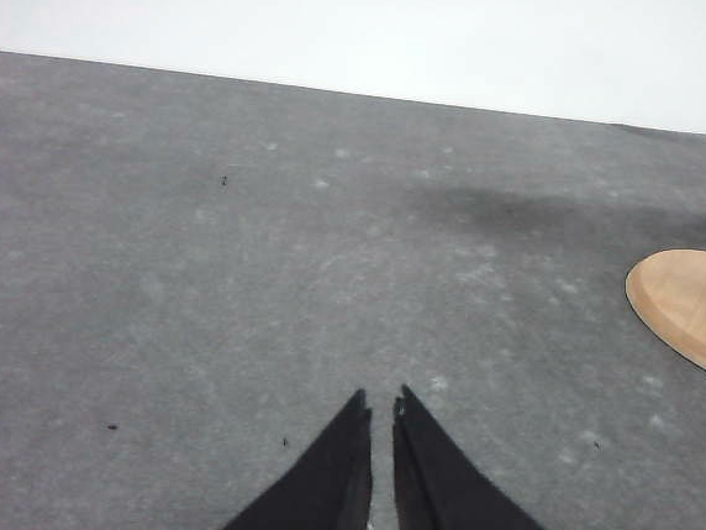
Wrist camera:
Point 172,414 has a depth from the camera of 26 centimetres.
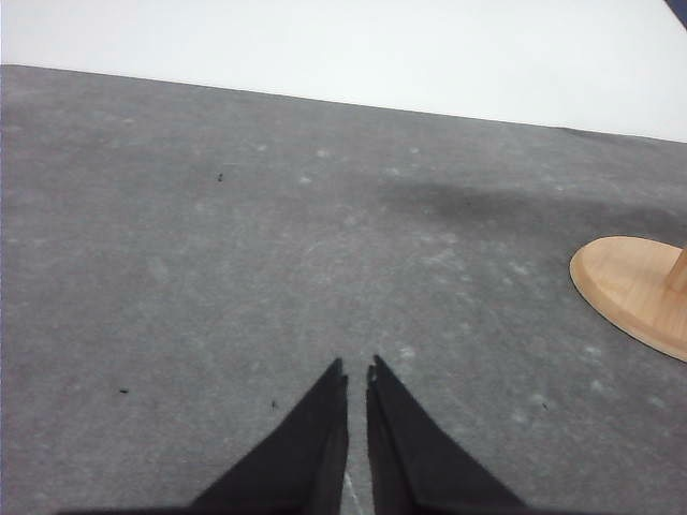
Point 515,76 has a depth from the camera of 71 centimetres.
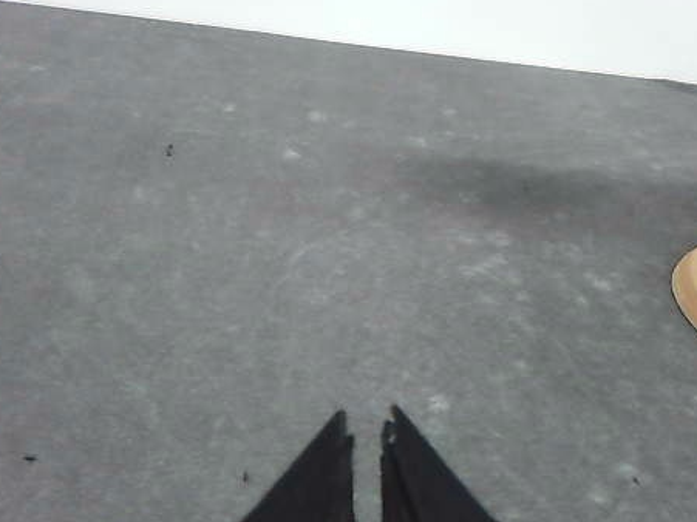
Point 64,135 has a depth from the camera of 46 centimetres.
